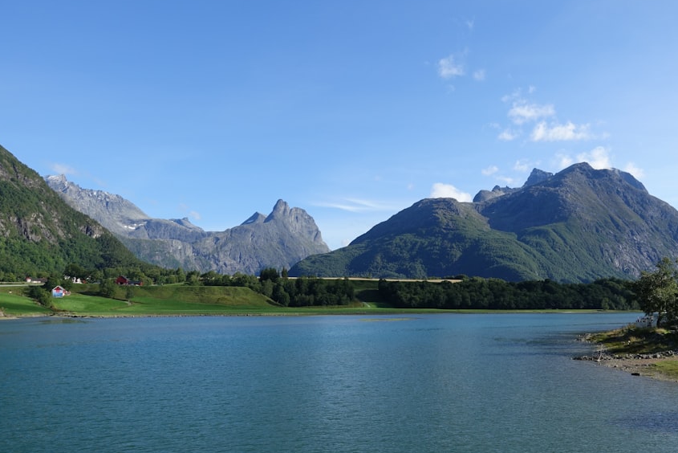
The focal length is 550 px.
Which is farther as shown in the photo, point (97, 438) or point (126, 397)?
point (126, 397)

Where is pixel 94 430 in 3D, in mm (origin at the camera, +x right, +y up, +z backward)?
(-20754, -17367, -47625)

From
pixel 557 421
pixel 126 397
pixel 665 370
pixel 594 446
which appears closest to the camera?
pixel 594 446

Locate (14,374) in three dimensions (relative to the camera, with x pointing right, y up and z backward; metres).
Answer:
(-45.39, -20.74, -78.84)

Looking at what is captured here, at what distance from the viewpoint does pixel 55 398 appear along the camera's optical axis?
61.8 meters

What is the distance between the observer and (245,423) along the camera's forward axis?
163 feet

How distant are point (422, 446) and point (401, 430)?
16.6 feet

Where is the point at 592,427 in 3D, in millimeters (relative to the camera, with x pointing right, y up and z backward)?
(21108, -16738, -45333)

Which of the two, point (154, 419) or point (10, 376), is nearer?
point (154, 419)

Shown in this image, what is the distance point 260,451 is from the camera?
135ft

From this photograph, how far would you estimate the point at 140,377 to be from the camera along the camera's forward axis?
253 feet

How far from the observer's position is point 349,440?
43.6m

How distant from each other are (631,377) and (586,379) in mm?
6565

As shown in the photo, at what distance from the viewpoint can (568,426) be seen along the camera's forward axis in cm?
4586

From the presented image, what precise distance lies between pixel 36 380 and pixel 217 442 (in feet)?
142

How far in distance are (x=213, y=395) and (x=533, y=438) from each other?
118 feet

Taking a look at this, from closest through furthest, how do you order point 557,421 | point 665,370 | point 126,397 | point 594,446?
point 594,446 < point 557,421 < point 126,397 < point 665,370

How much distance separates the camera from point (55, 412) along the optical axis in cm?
5493

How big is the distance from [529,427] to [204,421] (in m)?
28.7

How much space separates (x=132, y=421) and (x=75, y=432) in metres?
5.04

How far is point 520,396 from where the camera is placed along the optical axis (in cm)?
5934

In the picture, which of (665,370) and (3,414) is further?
(665,370)

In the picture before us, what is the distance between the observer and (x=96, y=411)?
55252 millimetres
